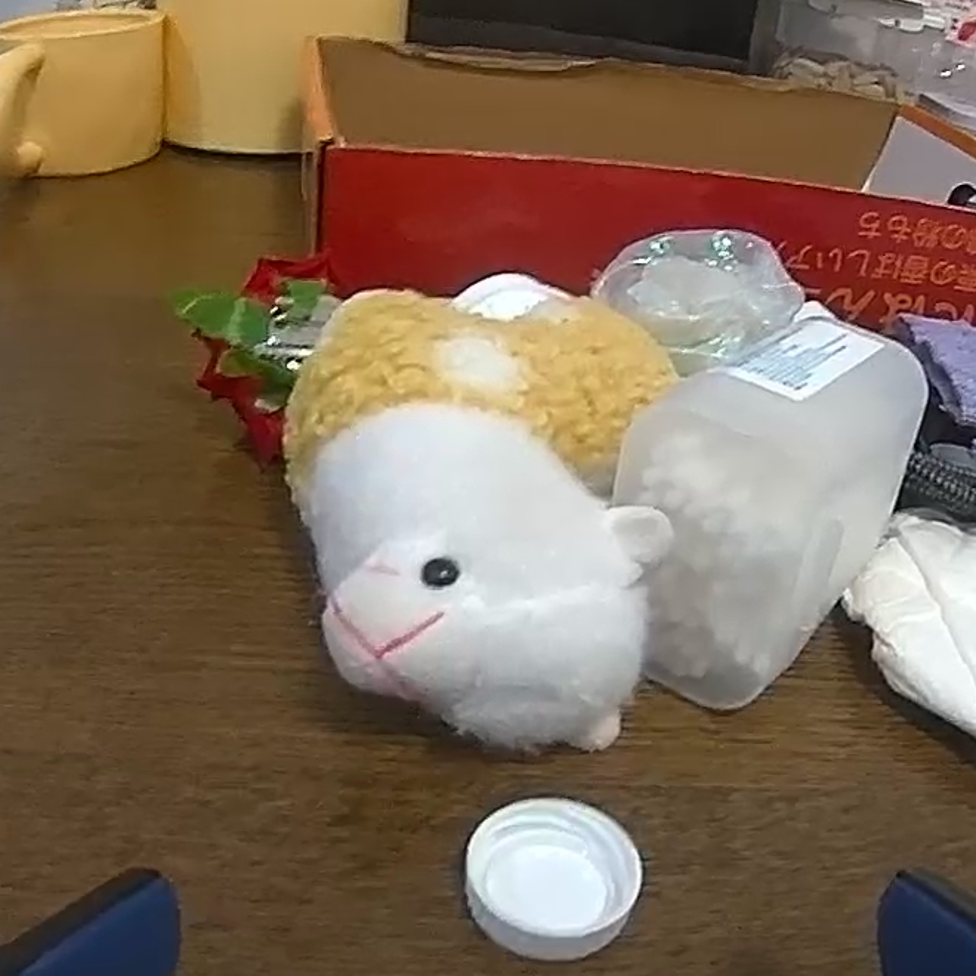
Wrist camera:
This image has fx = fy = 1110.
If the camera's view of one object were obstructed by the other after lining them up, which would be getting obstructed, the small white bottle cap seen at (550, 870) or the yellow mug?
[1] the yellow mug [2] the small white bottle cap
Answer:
1
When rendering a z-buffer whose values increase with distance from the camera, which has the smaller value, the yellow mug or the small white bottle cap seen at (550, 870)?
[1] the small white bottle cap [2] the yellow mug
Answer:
1
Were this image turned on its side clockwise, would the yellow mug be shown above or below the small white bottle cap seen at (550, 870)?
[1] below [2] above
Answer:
2
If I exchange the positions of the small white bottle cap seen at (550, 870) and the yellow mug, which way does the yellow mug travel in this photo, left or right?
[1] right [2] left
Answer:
1
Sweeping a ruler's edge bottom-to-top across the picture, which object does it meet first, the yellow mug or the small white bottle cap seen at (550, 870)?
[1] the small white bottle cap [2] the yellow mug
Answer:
1
